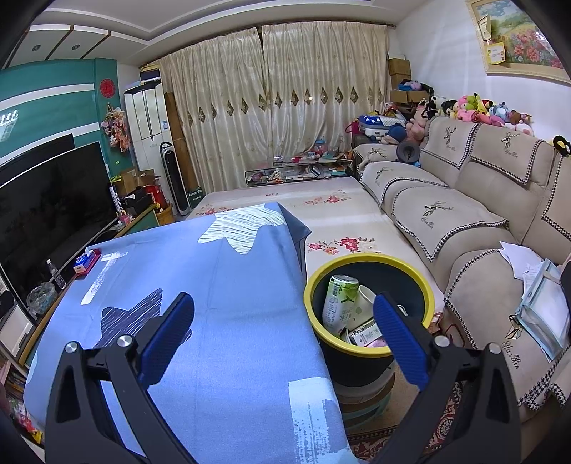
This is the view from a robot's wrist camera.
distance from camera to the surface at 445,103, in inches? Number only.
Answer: 52.7
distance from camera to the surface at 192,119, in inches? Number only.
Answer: 98.0
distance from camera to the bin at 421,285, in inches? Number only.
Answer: 13.4
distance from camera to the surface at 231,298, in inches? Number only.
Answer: 12.7
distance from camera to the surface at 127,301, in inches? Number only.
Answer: 12.9
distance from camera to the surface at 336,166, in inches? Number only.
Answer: 97.4
